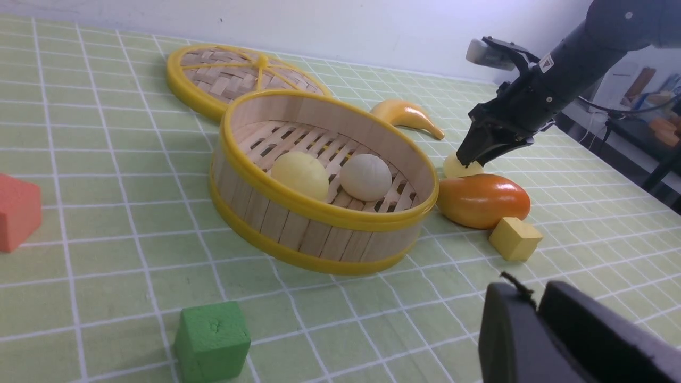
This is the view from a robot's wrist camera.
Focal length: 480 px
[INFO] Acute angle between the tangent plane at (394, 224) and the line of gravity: 6°
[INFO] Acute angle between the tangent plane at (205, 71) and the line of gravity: 75°
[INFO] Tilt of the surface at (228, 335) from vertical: 89°
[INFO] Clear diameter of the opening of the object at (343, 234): 20.6 centimetres
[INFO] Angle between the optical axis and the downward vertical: 58°
